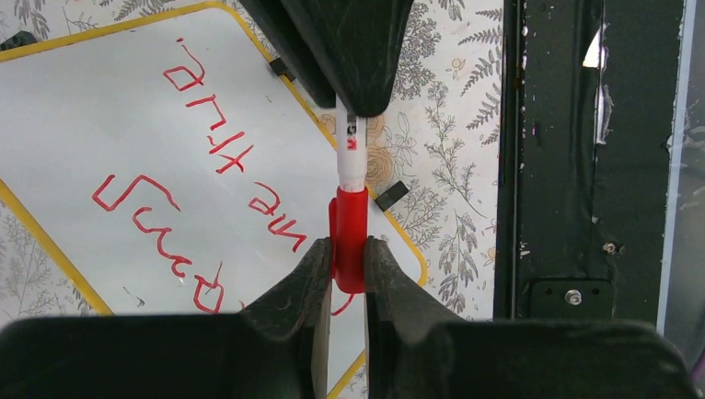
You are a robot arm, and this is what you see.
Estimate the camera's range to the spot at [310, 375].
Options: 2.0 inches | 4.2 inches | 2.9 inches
2.9 inches
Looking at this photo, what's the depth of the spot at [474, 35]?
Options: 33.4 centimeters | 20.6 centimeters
33.4 centimeters
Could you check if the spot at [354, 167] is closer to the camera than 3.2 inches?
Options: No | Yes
No
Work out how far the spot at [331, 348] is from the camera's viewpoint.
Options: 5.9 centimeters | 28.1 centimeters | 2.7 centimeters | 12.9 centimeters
28.1 centimeters
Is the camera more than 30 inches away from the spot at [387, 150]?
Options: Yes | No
No
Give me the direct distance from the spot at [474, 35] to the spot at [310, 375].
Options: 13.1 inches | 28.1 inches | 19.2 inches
13.1 inches
